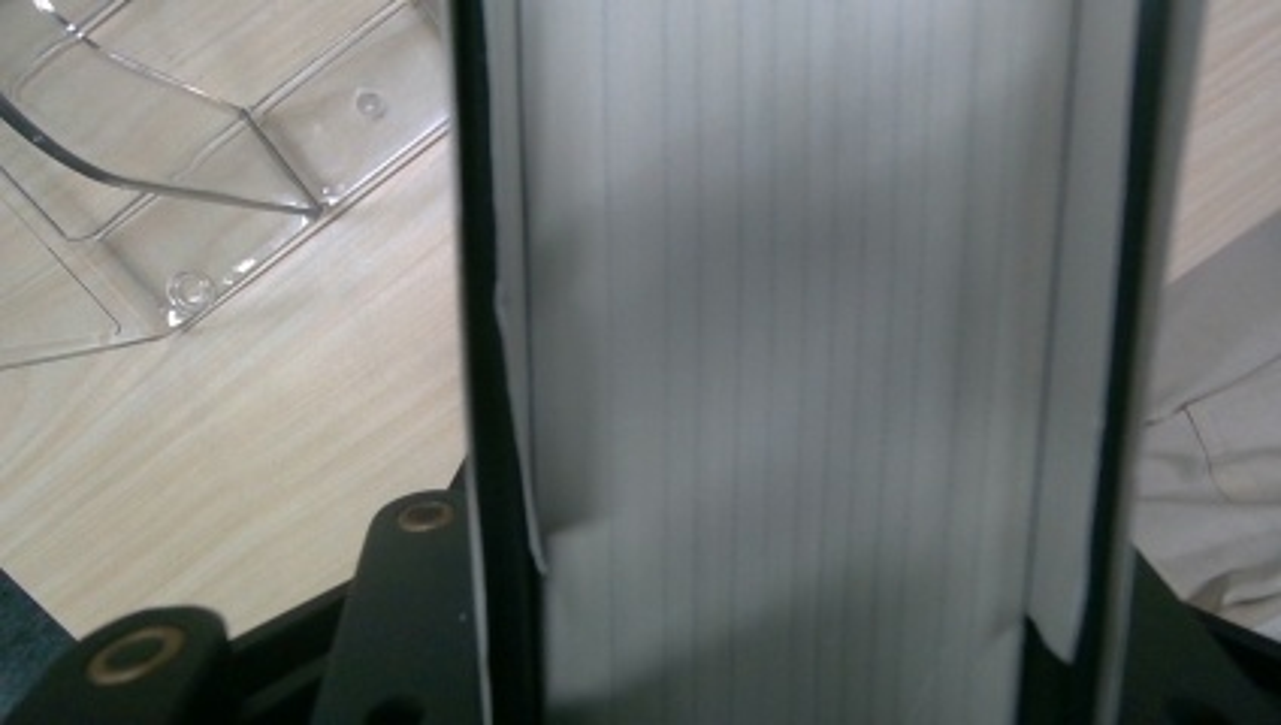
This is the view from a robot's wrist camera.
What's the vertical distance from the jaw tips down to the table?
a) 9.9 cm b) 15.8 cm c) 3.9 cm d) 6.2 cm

b)

